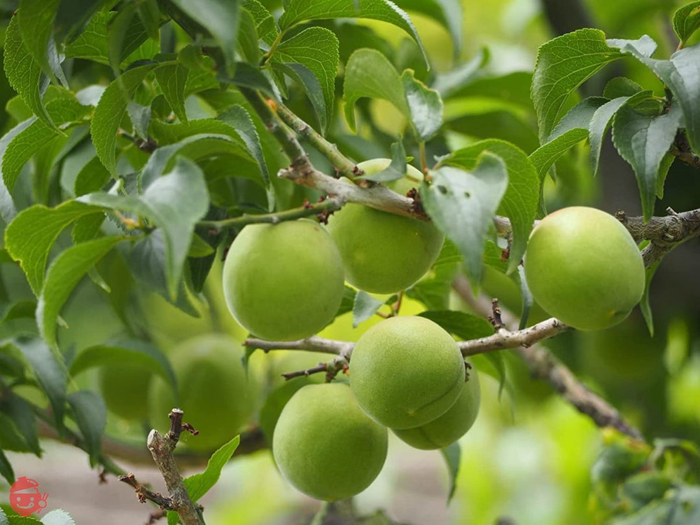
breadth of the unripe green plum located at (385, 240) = 36 millimeters
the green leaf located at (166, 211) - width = 34 millimeters
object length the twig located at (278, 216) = 46 millimeters
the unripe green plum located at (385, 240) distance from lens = 423 millimeters
